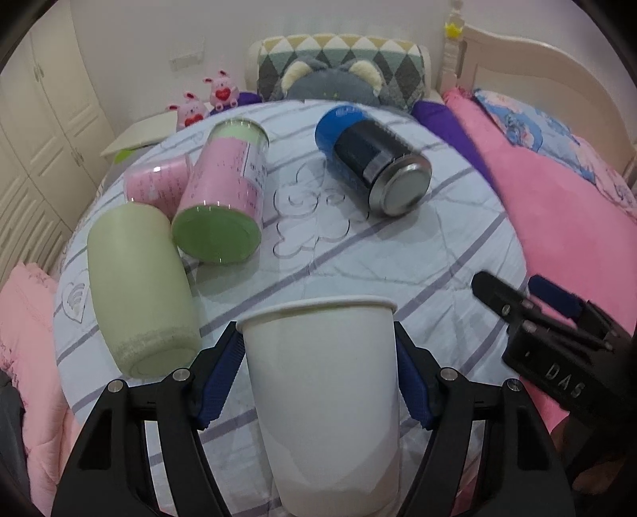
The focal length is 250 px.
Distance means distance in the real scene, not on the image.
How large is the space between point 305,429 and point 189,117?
0.750 m

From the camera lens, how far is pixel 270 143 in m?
0.282

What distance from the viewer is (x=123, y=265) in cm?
11.2

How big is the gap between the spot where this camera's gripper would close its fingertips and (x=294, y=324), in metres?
0.052

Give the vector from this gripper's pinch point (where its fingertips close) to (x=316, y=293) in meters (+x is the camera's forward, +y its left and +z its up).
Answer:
(0.038, -0.003, 0.013)

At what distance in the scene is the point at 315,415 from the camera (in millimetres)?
71

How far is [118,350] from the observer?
0.094 meters

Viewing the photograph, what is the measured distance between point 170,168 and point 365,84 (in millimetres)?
772

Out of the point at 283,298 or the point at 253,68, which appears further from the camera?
the point at 253,68

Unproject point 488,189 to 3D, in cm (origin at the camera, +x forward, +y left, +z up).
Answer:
(22.2, -20.3, 8.4)

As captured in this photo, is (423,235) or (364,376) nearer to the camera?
(364,376)

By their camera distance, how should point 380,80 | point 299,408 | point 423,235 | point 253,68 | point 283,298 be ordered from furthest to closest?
1. point 253,68
2. point 380,80
3. point 423,235
4. point 283,298
5. point 299,408

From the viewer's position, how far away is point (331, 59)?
0.694m

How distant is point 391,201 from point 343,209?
4.6 cm

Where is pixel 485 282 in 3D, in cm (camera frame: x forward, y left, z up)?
(11.7, -10.1, -1.3)

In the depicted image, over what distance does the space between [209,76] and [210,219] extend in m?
1.343

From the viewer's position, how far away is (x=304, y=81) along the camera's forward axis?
68.9 centimetres

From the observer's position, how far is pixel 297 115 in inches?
12.78

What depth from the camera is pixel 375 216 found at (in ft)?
0.669

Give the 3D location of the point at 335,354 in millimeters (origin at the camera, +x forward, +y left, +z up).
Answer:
(76, -7, -30)

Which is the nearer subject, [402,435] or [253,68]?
[402,435]

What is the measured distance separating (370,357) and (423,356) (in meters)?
0.024

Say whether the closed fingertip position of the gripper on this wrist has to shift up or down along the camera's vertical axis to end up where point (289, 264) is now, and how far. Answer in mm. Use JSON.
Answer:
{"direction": "up", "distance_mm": 32}

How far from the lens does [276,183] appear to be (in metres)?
0.235

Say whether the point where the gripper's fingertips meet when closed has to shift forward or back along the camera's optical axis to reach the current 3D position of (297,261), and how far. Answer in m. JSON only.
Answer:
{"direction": "forward", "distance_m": 0.054}

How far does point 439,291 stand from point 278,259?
123 millimetres

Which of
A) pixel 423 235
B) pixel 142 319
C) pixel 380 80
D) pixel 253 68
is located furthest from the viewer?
pixel 253 68
